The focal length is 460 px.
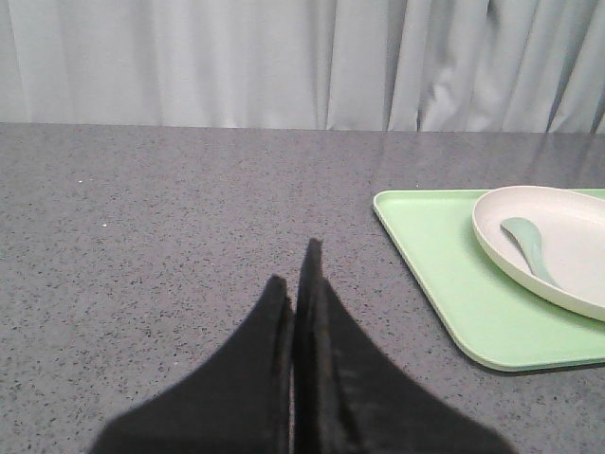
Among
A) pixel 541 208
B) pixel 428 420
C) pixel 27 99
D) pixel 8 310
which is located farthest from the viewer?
pixel 27 99

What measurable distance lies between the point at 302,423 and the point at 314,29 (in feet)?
2.186

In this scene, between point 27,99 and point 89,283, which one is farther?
point 27,99

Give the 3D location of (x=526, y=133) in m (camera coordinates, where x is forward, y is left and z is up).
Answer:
(0.832, -0.402, 0.169)

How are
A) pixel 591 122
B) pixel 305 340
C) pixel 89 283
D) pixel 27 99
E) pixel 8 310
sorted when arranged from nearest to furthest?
pixel 305 340 → pixel 8 310 → pixel 89 283 → pixel 27 99 → pixel 591 122

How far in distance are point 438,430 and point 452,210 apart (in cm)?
51.7

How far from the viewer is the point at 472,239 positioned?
1.648 feet

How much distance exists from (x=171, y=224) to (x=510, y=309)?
33.3 cm

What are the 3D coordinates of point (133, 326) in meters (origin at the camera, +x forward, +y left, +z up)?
(0.359, 0.129, -0.075)

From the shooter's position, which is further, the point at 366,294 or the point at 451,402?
the point at 366,294

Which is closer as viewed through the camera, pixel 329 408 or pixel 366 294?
pixel 329 408

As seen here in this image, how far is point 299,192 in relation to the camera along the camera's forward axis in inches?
22.16

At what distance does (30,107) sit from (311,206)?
1.423 ft

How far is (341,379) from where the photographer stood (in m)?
0.074

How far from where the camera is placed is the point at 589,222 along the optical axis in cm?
54.5

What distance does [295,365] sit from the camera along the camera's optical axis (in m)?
0.106

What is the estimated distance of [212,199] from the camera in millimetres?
531

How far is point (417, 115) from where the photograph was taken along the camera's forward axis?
0.793m

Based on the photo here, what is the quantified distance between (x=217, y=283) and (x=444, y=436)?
0.361 metres

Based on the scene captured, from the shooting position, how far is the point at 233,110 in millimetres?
719

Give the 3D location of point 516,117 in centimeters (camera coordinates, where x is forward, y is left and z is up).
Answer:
(82.5, -38.0, 19.6)

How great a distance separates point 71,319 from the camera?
0.359m

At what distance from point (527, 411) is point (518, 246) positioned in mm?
203
